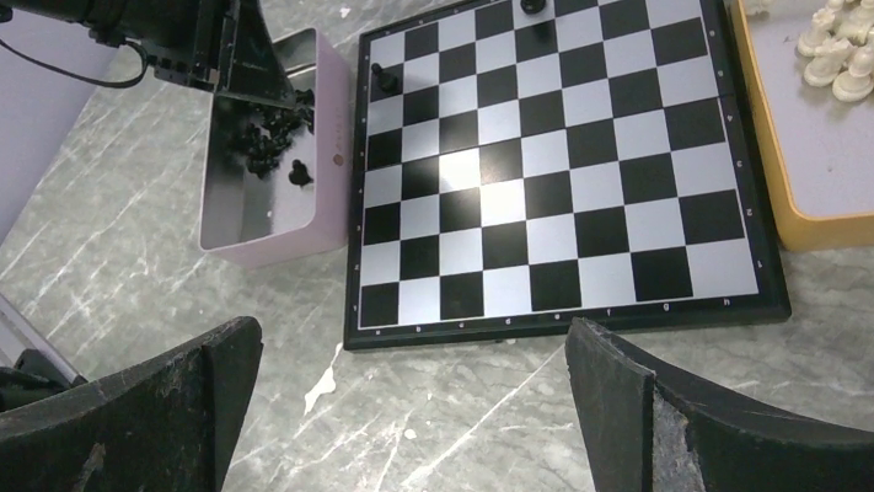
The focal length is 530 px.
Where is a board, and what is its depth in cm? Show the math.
Position in the image: (558, 203)
Edges: (354, 167), (752, 141)
Apparent size = sqrt((752 - 354)^2 + (167 - 141)^2) = 399 px
True size ≈ 28.1 cm
Distance from the camera = focal length * true size / apparent size = 530 * 28.1 / 399 = 37.3 cm
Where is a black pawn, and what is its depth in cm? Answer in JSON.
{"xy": [389, 81], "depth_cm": 44.0}
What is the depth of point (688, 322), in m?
0.306
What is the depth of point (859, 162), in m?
0.306
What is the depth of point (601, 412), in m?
0.117
